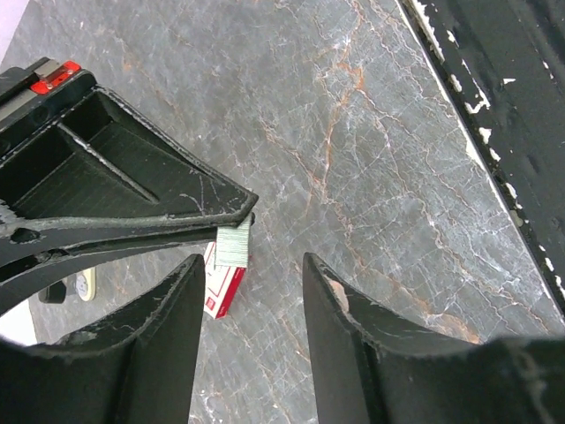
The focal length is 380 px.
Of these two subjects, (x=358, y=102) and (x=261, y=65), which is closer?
(x=358, y=102)

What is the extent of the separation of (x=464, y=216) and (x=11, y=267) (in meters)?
0.22

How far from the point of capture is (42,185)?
14.2 cm

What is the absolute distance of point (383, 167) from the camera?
9.81 inches

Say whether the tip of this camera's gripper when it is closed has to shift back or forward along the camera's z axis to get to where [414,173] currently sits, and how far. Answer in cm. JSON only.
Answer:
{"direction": "forward", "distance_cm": 9.0}

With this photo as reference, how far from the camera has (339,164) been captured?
0.879 ft

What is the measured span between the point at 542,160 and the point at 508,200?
0.082 ft

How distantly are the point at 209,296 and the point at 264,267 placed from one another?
2.33 inches

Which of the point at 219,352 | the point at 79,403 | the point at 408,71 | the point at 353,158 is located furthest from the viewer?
the point at 219,352

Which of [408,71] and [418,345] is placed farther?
[408,71]

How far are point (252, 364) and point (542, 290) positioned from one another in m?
0.22

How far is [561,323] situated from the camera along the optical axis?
200mm

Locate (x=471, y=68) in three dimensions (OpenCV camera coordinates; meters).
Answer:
(0.104, -0.079, 0.217)

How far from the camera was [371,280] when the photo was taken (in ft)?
0.85

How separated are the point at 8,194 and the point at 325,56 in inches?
8.46

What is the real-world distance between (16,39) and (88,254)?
667mm

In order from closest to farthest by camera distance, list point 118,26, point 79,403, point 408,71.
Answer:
1. point 79,403
2. point 408,71
3. point 118,26

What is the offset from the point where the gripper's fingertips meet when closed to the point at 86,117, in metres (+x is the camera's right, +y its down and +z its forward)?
(-0.068, -0.057, 0.001)

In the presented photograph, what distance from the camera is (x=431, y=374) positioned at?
47 mm

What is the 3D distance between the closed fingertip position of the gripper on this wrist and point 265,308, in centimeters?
17.6

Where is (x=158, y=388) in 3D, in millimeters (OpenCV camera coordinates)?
(-23, 33, 70)

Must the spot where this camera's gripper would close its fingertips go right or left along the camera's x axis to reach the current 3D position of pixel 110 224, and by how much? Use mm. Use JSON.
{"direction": "left", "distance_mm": 50}

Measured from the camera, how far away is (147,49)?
15.38 inches

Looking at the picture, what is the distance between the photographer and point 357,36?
255 mm

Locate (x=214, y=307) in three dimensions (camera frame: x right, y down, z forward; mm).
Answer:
(-60, 83, 327)

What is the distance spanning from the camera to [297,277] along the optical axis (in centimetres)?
29.3

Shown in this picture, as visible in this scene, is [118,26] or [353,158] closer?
[353,158]
